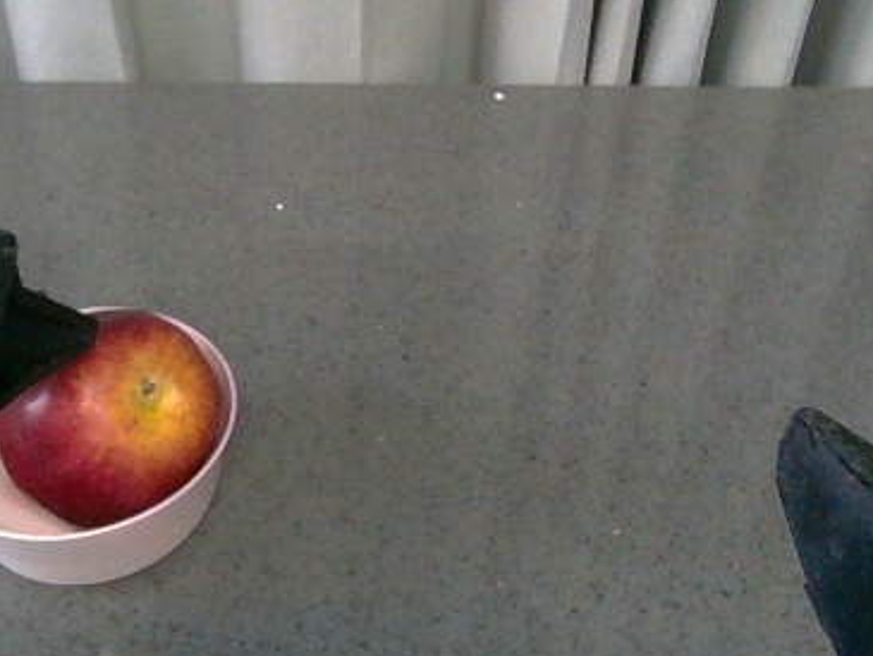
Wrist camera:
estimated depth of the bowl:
33.8cm
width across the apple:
8.1cm
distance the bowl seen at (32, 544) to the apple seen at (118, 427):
5.0cm
